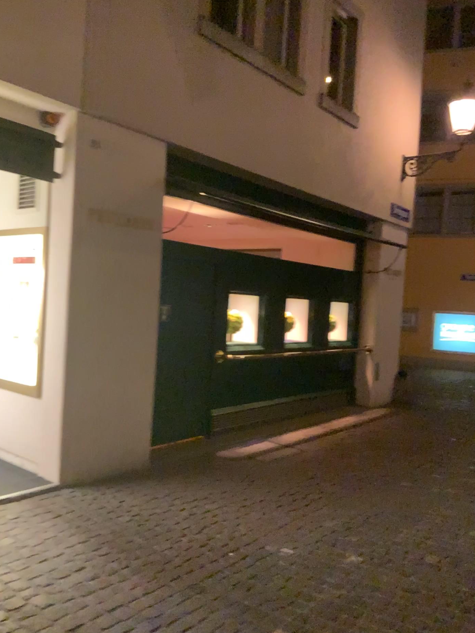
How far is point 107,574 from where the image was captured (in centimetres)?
323

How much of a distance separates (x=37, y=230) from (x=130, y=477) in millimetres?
2282

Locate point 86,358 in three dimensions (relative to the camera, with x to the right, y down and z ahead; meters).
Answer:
(-1.29, 0.36, 4.69)

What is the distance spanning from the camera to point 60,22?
423 centimetres

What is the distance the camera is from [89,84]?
451cm

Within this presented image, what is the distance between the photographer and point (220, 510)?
4263 millimetres

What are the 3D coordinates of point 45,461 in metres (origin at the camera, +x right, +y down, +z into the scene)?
(-1.60, 1.21, 4.59)

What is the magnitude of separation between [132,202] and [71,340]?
4.49 ft

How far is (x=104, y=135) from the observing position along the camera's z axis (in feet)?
15.3

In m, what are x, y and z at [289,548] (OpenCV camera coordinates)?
(0.35, 1.54, 3.66)

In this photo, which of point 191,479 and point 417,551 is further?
point 191,479

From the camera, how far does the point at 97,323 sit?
473cm

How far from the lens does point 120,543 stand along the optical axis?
3605 millimetres

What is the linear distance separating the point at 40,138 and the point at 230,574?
3.53m

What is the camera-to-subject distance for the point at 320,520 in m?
4.16

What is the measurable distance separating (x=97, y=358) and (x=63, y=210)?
129 cm

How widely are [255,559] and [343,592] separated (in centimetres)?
62

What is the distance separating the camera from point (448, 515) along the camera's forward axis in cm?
429

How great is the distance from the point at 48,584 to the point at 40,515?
940 mm

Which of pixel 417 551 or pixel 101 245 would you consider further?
pixel 101 245
